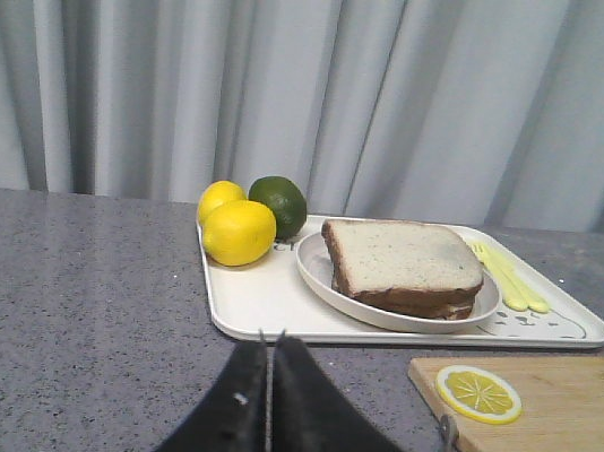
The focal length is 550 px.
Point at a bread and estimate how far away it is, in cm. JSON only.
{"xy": [398, 266], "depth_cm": 50.5}
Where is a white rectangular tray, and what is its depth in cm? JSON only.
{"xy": [260, 300], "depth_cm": 50.4}
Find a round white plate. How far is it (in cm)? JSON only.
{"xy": [313, 257], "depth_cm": 58.7}
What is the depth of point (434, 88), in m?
0.762
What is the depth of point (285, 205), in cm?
60.7
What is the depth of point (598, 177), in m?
0.824
